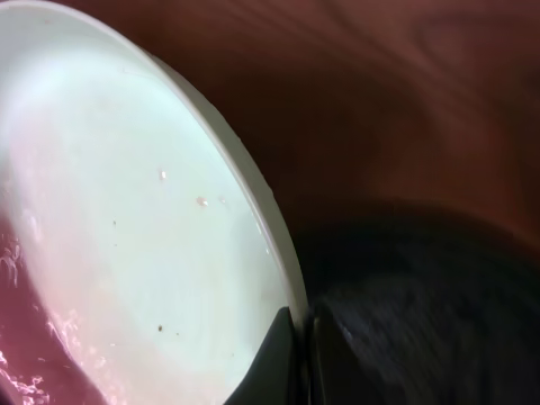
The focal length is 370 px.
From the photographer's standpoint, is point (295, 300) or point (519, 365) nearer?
point (295, 300)

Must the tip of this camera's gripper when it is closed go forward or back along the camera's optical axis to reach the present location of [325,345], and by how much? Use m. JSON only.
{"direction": "back", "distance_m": 0.025}

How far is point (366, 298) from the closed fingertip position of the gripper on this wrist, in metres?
0.184

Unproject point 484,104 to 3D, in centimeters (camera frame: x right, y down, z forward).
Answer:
(16.9, -7.8, 27.5)

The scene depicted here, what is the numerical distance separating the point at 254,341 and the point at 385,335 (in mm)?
171

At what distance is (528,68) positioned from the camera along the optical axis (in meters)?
0.274

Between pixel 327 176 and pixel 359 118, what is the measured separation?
0.175ft

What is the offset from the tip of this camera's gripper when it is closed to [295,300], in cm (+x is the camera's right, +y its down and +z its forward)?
(0.0, -1.0, -0.3)

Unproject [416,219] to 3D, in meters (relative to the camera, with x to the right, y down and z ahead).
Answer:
(0.112, 0.013, 0.270)

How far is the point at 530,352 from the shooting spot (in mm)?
241

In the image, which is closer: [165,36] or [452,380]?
[452,380]

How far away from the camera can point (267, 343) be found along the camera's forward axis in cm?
7.3

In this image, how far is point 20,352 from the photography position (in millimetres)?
173

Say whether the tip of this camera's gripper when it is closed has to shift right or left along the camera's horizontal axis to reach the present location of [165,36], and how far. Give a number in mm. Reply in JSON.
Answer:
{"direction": "left", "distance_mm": 96}

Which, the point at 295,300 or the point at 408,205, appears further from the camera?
the point at 408,205

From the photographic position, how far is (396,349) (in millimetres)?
255

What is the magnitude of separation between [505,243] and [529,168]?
0.201 ft

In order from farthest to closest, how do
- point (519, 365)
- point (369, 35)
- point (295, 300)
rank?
1. point (369, 35)
2. point (519, 365)
3. point (295, 300)

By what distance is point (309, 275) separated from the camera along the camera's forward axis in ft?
0.887

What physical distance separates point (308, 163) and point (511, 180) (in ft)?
0.507

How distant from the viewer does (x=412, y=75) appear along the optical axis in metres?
0.287

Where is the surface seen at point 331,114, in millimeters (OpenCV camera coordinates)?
(50, -71, 292)

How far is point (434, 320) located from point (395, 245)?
0.059 meters

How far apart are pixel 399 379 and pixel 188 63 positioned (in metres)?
0.300

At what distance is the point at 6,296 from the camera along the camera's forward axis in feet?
0.572

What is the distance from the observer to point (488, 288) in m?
0.251

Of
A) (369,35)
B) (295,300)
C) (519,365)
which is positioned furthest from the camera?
(369,35)
